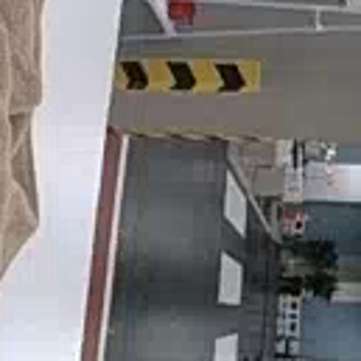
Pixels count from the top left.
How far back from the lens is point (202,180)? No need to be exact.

Looks like 553 centimetres.

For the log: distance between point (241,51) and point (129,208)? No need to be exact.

It comes to 141 centimetres.

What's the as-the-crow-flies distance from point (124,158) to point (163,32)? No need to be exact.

That's roughly 107 centimetres.

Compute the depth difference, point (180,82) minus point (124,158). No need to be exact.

Depth difference is -91 centimetres.

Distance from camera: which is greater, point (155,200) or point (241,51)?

Point (155,200) is further away.

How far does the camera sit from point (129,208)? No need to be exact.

Somewhere near 342 centimetres.

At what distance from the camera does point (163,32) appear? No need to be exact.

It's about 234 centimetres away.

